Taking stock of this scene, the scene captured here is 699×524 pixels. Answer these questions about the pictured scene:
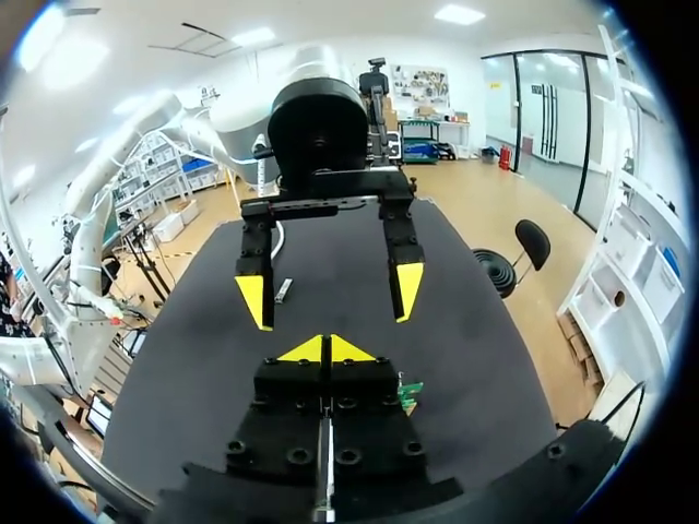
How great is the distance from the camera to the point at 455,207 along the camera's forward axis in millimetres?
2048

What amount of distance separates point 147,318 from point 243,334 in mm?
1748

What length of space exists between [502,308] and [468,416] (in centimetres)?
19.4

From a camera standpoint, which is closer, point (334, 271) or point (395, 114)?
point (334, 271)

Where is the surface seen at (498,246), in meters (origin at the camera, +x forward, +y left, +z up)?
(1.512, -1.309, 0.066)

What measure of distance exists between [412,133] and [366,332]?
12.253ft

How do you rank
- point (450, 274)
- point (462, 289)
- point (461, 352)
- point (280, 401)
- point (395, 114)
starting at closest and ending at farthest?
point (280, 401), point (461, 352), point (462, 289), point (450, 274), point (395, 114)

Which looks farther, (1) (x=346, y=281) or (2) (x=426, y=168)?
(2) (x=426, y=168)

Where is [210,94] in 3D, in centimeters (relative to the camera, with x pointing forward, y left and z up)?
(282.5, 215.8, 277.0)

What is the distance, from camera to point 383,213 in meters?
0.17

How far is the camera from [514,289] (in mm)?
1152

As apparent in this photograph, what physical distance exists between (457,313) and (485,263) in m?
0.81

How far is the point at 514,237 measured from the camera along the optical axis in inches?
61.41

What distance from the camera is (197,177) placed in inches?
149.15

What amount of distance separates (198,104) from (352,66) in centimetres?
268.7

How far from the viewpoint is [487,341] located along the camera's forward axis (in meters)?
0.26

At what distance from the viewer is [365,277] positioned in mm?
412

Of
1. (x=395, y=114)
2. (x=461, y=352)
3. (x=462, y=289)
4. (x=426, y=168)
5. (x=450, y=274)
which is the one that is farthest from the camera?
(x=426, y=168)

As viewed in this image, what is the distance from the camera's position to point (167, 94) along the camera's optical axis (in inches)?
13.82

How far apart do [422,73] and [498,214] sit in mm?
2668

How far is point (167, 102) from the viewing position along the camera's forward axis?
353 millimetres

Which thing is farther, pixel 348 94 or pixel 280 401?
pixel 348 94

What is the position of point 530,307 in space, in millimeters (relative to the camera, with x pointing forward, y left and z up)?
(1022, -1213, -329)
